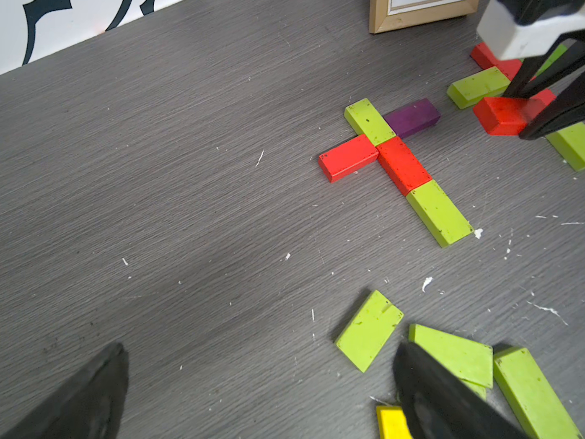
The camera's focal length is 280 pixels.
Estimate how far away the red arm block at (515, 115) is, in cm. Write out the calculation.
Actual span ≈ 2.9 cm
Opposite edges: (513, 98), (518, 134)
Span in the image = √((518 - 513)² + (134 - 98)²) = 36 px
Depth = focal length · actual span / span in the image = 280 · 2.9 / 36 = 22.6 cm
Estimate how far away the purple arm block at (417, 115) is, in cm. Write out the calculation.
Actual span ≈ 5.7 cm
Opposite edges: (391, 128), (435, 108)
Span in the image = √((435 - 391)² + (128 - 108)²) = 48 px
Depth = focal length · actual span / span in the image = 280 · 5.7 / 48 = 33.2 cm
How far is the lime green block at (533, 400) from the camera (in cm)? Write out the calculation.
Actual span ≈ 3.3 cm
Opposite edges: (514, 413), (552, 389)
Span in the image = √((552 - 514)² + (413 - 389)²) = 45 px
Depth = focal length · actual span / span in the image = 280 · 3.3 / 45 = 20.5 cm
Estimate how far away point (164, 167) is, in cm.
35.0
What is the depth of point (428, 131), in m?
0.330
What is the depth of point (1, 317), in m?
0.297
